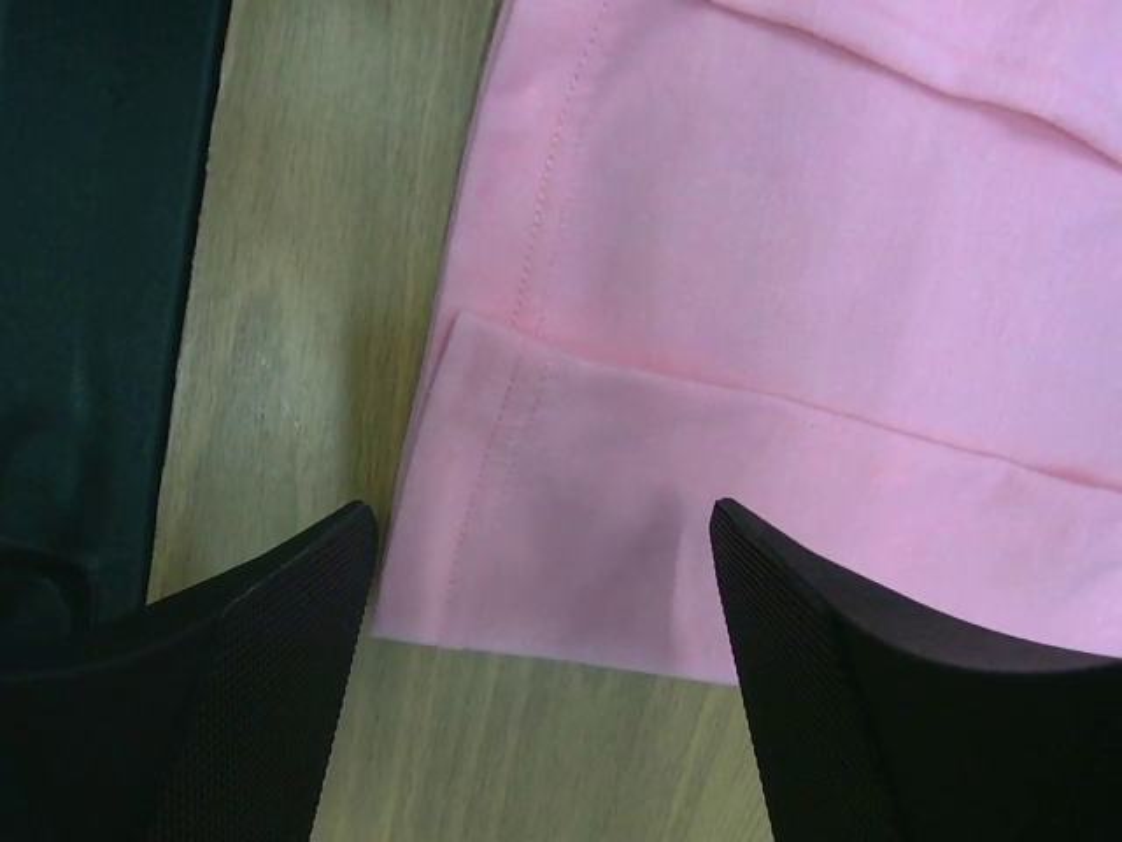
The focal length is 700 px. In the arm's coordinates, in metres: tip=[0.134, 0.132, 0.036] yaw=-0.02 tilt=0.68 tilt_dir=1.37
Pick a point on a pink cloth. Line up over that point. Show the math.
Pink cloth: at (784, 253)
Where the gripper would land: (532, 491)
Gap right in the image ≈ 0.061 m
Gap up in the image ≈ 0.055 m
Image right, in the arm's axes = (cos(yaw), sin(yaw)) = (cos(-0.02), sin(-0.02)) = (1.000, -0.020)
Image up, in the arm's axes = (-sin(yaw), cos(yaw)) = (0.020, 1.000)
Move = gap right × image right + gap up × image up = 0.061 × (1.000, -0.020) + 0.055 × (0.020, 1.000) = (0.062, 0.054) m
Target = tip + move = (0.134, 0.132) + (0.062, 0.054) = (0.196, 0.186) m
Length of the move = √(0.062² + 0.054²) = 0.082 m
Lined up before moving (within 0.02 m)? 0.082 ≥ 0.02, so no
